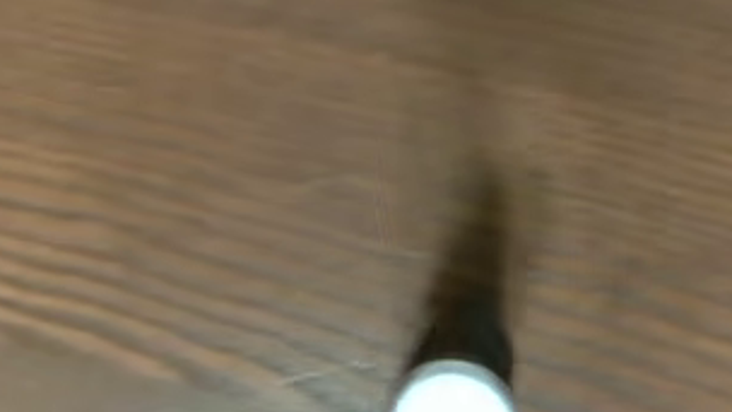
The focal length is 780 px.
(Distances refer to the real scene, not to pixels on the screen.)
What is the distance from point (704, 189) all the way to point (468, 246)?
91 mm

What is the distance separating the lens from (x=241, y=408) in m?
0.309

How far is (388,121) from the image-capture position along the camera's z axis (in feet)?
1.010

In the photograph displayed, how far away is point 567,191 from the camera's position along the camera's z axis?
0.300 meters

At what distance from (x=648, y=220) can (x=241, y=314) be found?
161 millimetres

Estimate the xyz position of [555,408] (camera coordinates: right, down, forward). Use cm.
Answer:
(7.2, 7.7, 29.6)

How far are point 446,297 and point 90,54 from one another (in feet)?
0.576

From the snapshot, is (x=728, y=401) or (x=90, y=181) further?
(x=90, y=181)

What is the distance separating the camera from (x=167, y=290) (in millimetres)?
314

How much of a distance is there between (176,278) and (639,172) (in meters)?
0.185

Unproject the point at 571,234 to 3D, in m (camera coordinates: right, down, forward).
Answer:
(0.078, 0.011, 0.299)

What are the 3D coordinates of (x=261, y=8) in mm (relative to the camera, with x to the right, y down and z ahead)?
(-42, -79, 315)

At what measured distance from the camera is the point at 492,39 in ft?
1.001

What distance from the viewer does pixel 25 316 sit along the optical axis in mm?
320

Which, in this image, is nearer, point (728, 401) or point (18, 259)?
point (728, 401)

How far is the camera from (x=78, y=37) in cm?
32.3

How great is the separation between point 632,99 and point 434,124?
2.97 inches

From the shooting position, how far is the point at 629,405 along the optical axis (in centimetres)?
29.4

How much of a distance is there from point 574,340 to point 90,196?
0.201 metres

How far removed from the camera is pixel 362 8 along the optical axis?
0.311m
